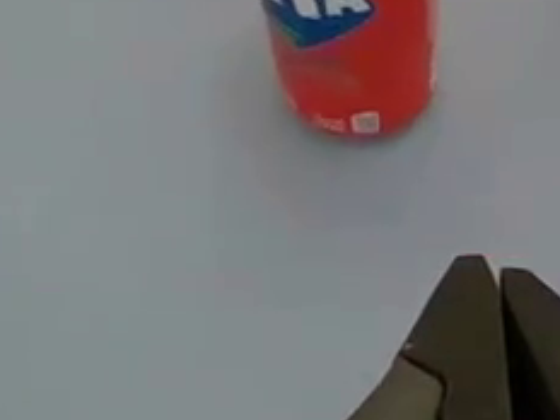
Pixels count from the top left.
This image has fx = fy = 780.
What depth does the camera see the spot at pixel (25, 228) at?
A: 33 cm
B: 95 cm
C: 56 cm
A
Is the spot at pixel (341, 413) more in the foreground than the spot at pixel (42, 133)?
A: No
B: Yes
B
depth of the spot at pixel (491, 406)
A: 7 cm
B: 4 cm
A
